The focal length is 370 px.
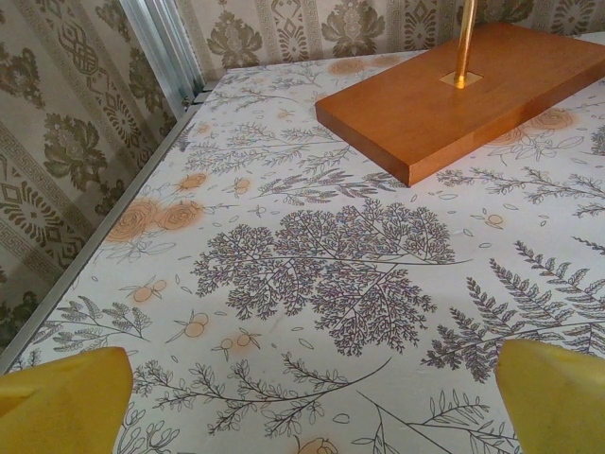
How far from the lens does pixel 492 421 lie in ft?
0.481

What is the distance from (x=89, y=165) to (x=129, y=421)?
26.6 centimetres

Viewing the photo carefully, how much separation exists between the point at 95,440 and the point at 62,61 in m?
0.352

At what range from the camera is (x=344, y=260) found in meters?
0.216

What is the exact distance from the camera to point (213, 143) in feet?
1.096

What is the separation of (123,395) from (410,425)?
4.49 inches

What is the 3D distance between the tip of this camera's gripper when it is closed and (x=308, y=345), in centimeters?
9.3

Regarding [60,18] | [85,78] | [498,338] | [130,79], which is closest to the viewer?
[498,338]

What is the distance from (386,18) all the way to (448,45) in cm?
8.4

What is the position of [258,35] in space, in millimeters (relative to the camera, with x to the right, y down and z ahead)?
(-55, -224, 426)

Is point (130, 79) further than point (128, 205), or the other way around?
point (130, 79)

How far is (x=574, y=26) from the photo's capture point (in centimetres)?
35.9

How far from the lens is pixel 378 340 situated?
179mm

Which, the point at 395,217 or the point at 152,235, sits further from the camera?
the point at 152,235

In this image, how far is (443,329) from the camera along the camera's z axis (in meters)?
0.176

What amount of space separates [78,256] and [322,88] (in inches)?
11.01

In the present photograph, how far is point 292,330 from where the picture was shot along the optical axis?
0.625 ft

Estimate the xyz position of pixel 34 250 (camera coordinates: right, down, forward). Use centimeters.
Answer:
(-22.3, 1.9, 30.0)

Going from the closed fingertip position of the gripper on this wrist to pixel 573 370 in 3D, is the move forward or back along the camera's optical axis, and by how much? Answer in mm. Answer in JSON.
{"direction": "back", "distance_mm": 21}

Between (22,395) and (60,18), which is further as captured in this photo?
(60,18)

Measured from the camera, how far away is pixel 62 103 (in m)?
0.323

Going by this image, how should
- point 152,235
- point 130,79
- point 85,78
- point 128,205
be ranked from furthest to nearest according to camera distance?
point 130,79 > point 85,78 > point 128,205 > point 152,235

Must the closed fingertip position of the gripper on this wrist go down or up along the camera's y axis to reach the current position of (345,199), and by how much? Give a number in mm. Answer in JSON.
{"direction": "up", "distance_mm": 54}

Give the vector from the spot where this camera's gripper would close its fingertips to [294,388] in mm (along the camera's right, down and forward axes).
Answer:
(-7, 40, 76)

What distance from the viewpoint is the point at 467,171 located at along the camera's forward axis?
0.247 meters

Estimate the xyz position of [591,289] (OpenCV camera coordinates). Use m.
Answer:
(0.138, 0.030, 0.176)

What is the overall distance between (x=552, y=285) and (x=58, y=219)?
0.369 metres
